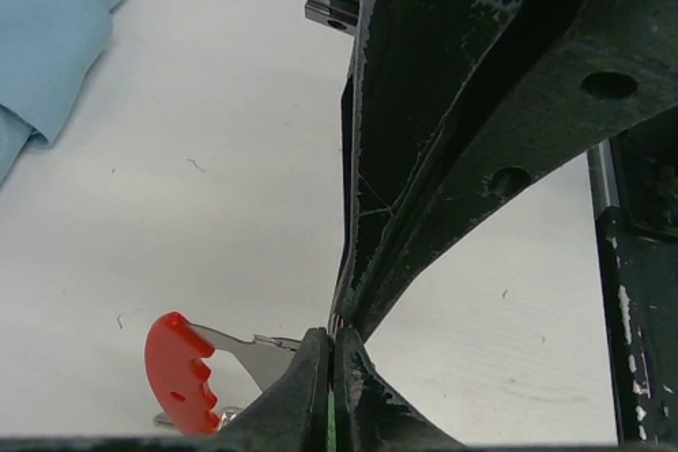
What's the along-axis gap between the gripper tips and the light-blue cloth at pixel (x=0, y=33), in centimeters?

29.6 cm from the fingertips.

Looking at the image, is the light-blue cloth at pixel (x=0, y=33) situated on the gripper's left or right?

Left, no doubt.

